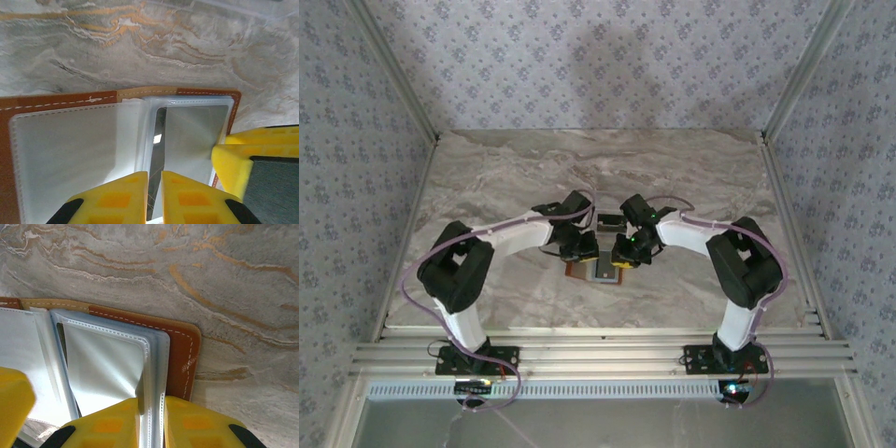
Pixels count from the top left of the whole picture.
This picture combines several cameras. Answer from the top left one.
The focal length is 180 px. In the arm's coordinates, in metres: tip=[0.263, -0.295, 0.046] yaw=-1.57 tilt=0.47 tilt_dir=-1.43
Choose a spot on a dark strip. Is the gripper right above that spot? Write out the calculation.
Dark strip: pixel (161, 154)
Where the gripper would land: (142, 164)
Offset right in the picture ~ 0.012 m
Offset up in the picture ~ 0.003 m
Picture right, in the arm's axes = (cos(yaw), sin(yaw)) = (cos(-1.57), sin(-1.57)) = (0.001, -1.000)
Picture up, in the arm's axes = (-sin(yaw), cos(yaw)) = (1.000, 0.001)
Move = offset right * picture right + offset up * picture up = 0.012 * (0.001, -1.000) + 0.003 * (1.000, 0.001) = (0.003, -0.012) m
Target = tip + move = (0.263, -0.295) + (0.003, -0.012) = (0.266, -0.307) m
Length of the move = sqrt(0.003**2 + (-0.012)**2) = 0.012 m
Lined up (within 0.02 m)? 0.012 < 0.02, so yes
